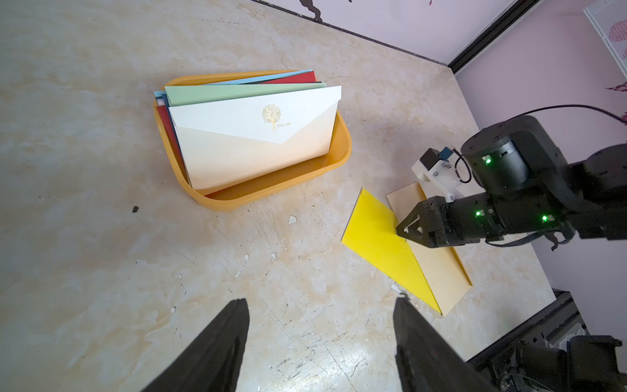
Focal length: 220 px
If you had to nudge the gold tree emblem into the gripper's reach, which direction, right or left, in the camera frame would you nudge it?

Right

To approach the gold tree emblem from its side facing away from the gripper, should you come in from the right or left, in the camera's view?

Left

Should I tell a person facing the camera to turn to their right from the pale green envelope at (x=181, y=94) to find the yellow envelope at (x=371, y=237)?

No

